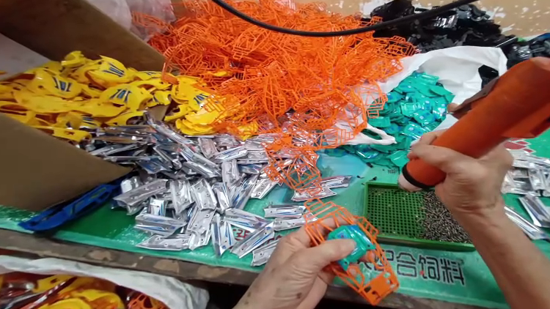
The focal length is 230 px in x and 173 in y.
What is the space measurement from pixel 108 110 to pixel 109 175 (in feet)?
0.541

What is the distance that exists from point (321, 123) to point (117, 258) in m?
0.358

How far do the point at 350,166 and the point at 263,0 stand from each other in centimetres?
66.3

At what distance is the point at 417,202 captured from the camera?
0.301 meters

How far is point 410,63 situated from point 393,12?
0.934 feet

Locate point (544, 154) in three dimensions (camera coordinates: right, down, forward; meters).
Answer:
(0.459, 0.011, 0.305)

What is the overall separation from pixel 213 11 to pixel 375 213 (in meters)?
0.685

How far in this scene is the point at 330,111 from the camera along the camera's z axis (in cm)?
41.6

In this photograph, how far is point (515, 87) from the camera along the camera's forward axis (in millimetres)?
109

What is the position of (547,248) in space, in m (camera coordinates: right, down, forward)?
(0.331, 0.158, 0.239)

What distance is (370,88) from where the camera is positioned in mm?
395

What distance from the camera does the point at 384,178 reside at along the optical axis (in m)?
0.351

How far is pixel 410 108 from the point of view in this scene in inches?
15.20

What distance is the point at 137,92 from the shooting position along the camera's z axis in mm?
481

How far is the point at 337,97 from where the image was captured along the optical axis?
1.229 feet

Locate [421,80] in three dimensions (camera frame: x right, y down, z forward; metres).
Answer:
(0.315, -0.209, 0.420)

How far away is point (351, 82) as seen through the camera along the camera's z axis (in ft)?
1.327
